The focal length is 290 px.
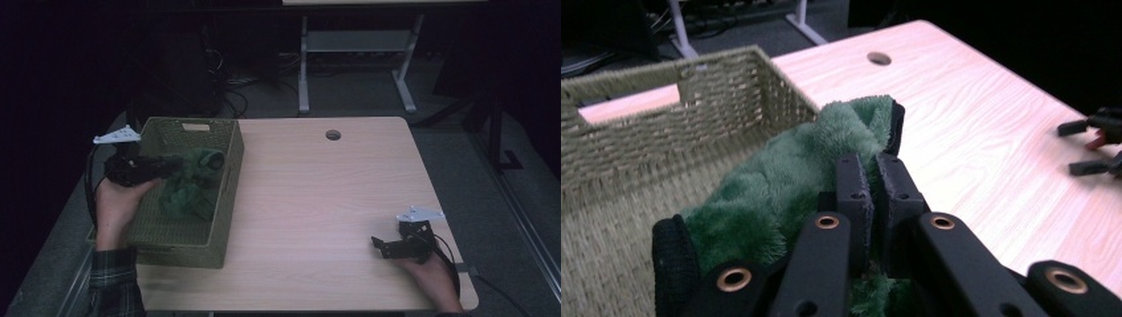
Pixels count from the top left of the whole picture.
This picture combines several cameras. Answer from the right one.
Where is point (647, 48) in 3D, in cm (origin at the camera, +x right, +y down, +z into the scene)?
(-84.3, -48.2, 123.8)

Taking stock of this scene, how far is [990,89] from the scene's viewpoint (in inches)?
22.20

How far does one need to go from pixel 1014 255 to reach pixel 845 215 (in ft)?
1.105

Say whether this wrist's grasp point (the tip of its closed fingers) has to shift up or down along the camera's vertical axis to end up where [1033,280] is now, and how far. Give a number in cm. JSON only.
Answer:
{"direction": "down", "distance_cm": 1.6}

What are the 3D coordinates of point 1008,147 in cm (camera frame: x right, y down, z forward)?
(26.9, -1.9, 46.0)

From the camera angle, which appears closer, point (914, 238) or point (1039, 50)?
point (914, 238)

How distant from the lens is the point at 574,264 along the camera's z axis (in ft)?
0.817

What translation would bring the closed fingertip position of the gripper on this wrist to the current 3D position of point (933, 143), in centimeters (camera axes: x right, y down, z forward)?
(12.9, -3.1, 32.0)

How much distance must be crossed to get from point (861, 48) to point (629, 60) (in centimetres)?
143.5

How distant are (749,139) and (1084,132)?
538mm

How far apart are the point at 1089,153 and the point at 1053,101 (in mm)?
142

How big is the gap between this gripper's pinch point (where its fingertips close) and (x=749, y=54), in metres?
0.253

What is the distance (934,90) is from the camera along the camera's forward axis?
20.77 inches

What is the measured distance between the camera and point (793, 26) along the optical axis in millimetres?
1922

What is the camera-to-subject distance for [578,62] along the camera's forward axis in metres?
1.363

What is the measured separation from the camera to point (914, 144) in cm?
42.5

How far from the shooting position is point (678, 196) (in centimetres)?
30.6

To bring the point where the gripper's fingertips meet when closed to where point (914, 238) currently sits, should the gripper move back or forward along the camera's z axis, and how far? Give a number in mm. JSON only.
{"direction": "back", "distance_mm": 38}

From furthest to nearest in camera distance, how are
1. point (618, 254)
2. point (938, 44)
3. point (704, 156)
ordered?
point (938, 44)
point (704, 156)
point (618, 254)

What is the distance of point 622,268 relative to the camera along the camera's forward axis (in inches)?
9.98

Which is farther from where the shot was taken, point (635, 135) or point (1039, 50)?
point (1039, 50)

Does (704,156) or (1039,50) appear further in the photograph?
(1039,50)

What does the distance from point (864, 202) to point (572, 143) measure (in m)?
0.317

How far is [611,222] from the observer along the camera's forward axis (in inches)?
10.88

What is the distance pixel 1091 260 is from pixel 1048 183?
0.116 metres

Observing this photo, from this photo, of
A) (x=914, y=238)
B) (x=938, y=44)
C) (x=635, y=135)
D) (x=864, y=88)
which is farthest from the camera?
(x=938, y=44)

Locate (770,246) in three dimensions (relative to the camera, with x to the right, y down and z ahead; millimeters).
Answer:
(-28, 34, 113)
